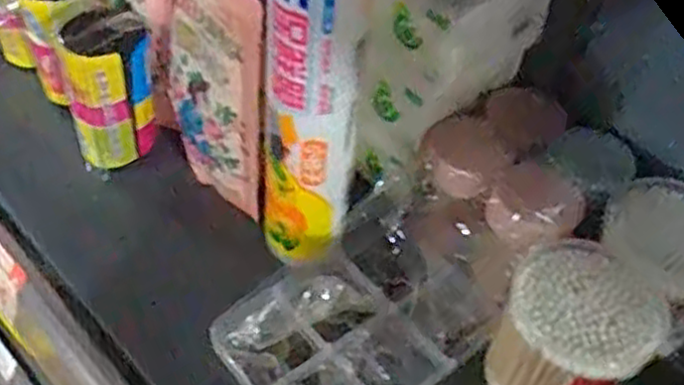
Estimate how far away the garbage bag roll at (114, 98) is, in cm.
51.4
